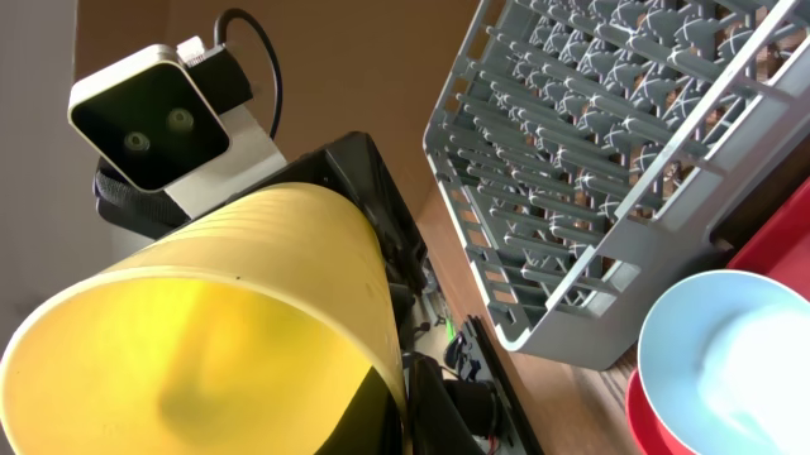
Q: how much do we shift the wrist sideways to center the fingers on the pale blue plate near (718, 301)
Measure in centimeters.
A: right by 22.2 centimeters
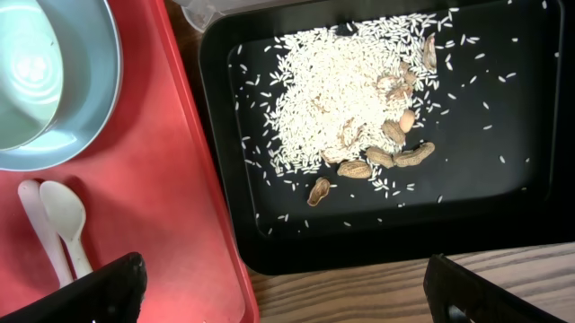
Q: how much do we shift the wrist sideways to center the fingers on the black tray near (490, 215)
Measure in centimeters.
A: right by 17.2 centimeters
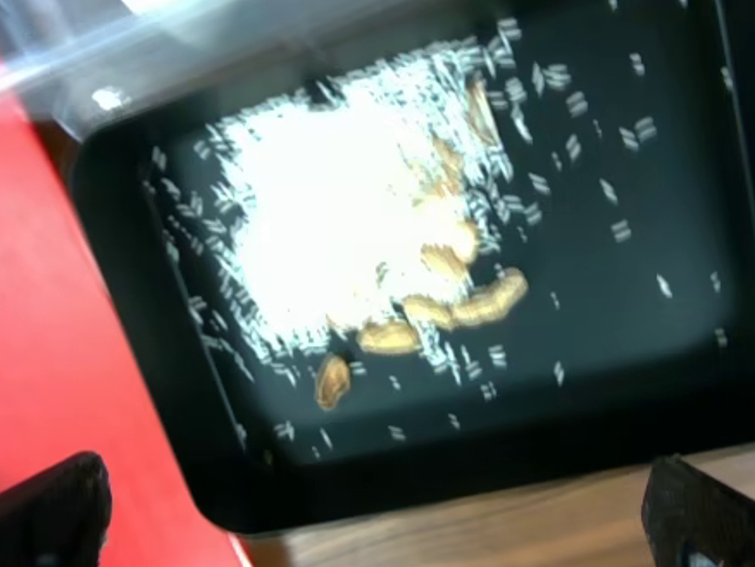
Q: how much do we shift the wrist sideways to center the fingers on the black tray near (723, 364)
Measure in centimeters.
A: right by 14.7 centimeters
